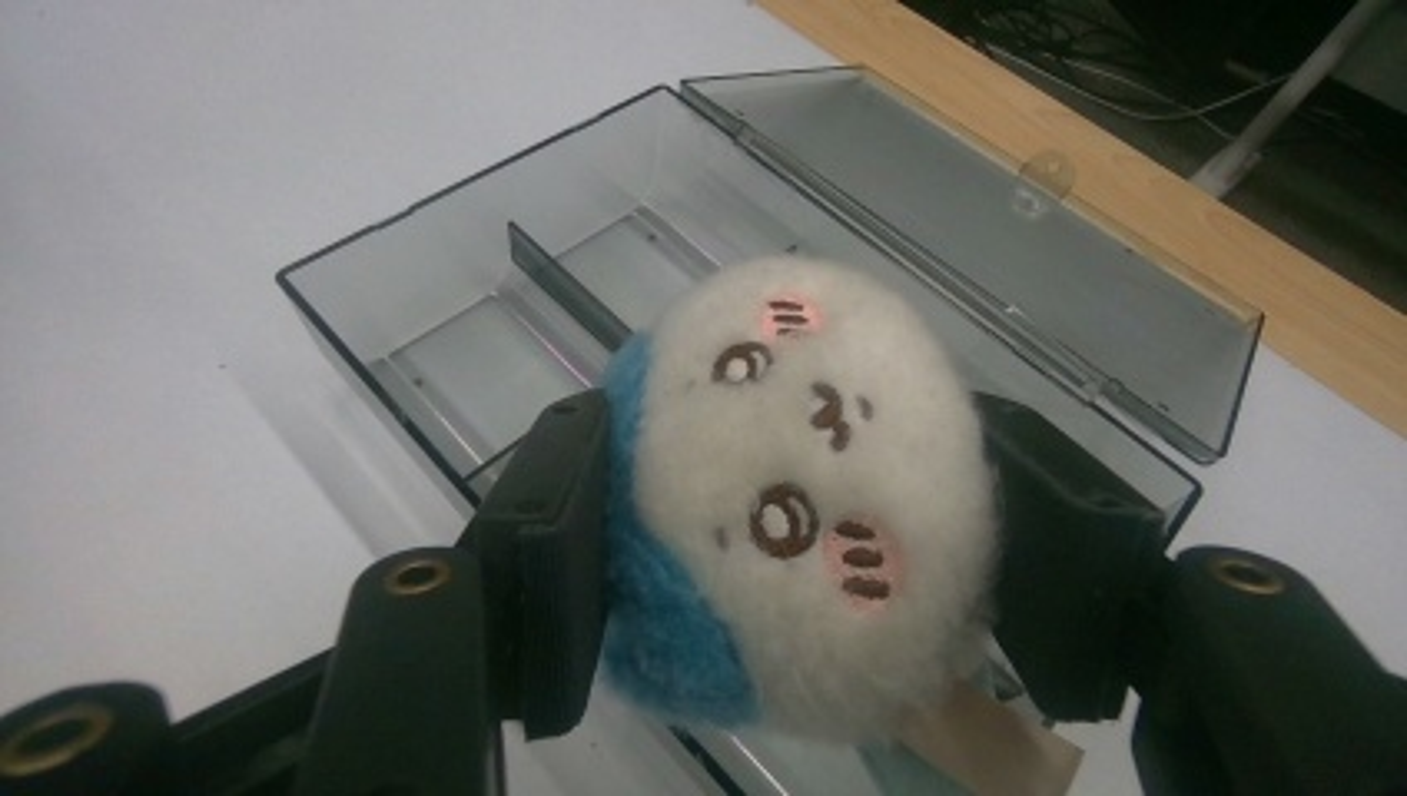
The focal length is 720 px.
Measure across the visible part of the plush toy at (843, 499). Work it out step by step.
True size ≈ 4.2 cm
Endpoints: (610, 496), (989, 501)
Apparent size = sqrt((989 - 610)^2 + (501 - 496)^2) = 379 px
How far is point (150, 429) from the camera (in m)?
0.188
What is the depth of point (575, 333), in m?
0.219
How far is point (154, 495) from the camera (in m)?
0.178
